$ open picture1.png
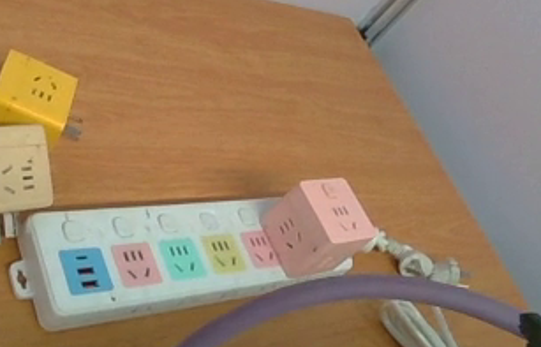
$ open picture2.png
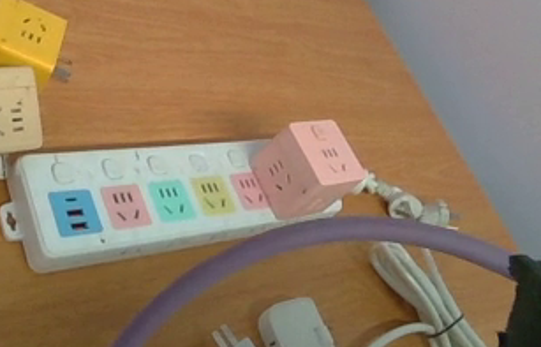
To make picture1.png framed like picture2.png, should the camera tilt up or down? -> Down.
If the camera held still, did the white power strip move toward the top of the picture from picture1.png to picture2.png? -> Yes.
